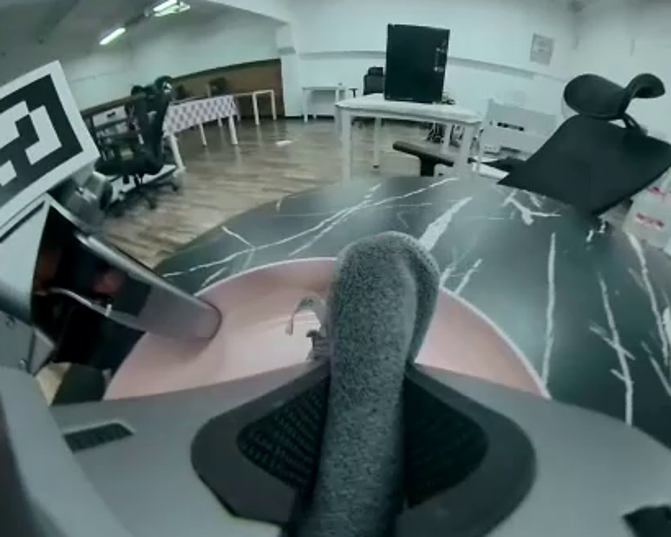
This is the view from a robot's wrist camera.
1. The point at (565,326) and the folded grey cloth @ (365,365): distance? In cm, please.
20.1
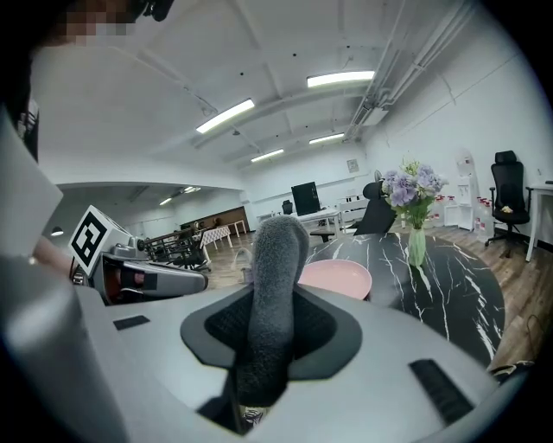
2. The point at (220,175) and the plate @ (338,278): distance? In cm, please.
500.7
